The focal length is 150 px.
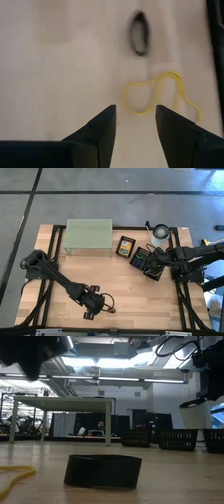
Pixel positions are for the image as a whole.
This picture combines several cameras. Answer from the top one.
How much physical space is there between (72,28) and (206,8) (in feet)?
0.61

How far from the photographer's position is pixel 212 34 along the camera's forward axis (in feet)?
0.66

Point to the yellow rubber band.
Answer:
(180, 85)

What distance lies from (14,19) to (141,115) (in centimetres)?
20.8

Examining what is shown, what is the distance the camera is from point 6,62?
0.665 ft

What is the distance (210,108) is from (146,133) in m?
0.10

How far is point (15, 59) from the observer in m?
0.20

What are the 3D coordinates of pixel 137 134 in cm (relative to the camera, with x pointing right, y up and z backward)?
(3.4, -6.8, -19.9)

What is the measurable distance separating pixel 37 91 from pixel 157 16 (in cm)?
18.7

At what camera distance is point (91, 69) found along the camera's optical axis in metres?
0.20

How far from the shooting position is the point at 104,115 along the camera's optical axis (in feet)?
0.28

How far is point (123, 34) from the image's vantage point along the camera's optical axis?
0.20 m

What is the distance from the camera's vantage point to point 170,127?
0.08 meters

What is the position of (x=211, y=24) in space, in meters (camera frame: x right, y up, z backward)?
(0.138, 0.082, -0.201)

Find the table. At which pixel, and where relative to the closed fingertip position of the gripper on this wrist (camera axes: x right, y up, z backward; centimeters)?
(41, 70), offset (-10.9, 3.8, -9.4)

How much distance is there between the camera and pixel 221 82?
0.20m
